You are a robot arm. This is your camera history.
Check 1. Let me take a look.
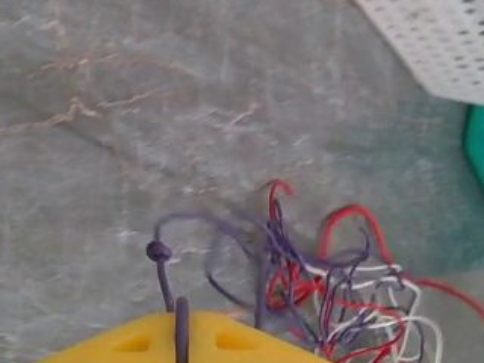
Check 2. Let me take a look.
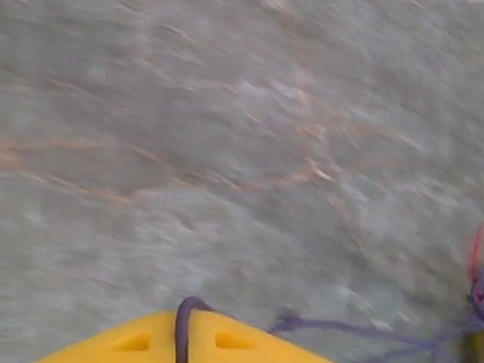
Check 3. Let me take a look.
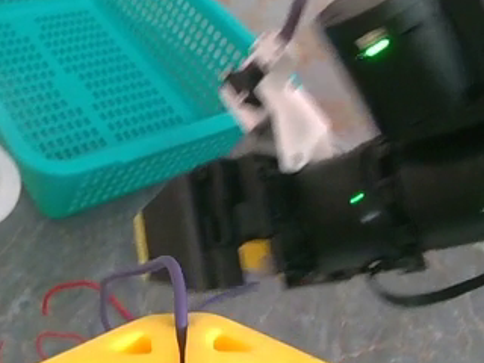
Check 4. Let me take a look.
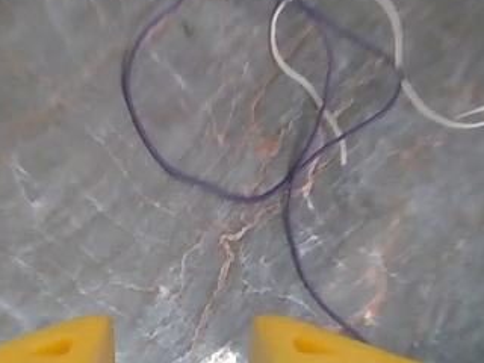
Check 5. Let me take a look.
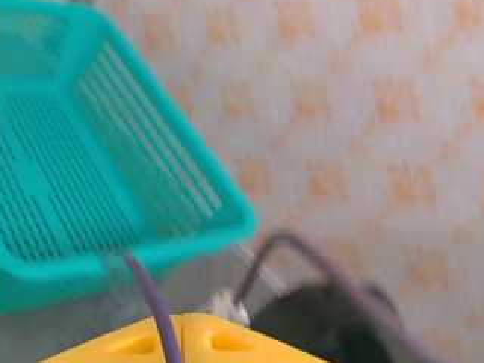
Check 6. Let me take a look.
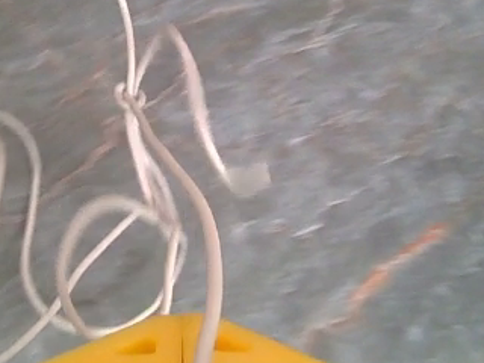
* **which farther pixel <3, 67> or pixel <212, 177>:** pixel <212, 177>
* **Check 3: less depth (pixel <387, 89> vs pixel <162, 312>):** pixel <387, 89>
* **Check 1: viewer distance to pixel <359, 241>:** 375 mm
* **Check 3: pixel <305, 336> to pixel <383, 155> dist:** 246 mm
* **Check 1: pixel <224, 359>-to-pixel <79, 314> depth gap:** 134 mm
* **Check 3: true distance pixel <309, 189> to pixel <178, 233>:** 67 mm
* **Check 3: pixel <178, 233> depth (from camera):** 294 mm
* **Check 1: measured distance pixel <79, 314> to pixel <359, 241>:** 207 mm
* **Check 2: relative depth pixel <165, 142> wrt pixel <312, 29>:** -43 mm
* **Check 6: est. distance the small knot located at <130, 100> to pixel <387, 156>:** 104 mm
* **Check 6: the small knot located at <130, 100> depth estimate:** 182 mm
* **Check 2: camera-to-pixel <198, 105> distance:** 209 mm
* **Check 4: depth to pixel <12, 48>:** 209 mm
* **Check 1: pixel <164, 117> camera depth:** 245 mm
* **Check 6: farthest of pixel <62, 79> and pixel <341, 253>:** pixel <341, 253>
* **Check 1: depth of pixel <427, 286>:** 453 mm
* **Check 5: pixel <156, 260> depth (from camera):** 466 mm
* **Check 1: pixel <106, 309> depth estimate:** 222 mm
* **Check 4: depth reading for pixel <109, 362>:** 93 mm
